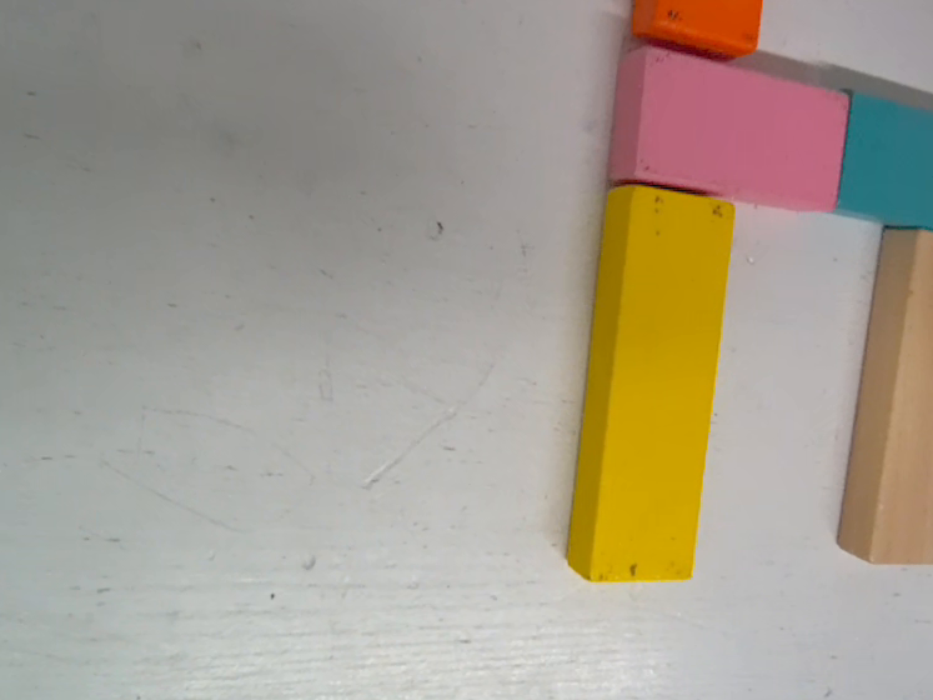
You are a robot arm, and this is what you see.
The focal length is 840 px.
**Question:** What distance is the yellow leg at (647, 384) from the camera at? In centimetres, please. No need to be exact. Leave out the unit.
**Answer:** 20

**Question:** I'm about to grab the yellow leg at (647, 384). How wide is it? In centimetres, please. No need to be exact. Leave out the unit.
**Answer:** 3

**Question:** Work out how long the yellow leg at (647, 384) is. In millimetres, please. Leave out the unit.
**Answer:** 89

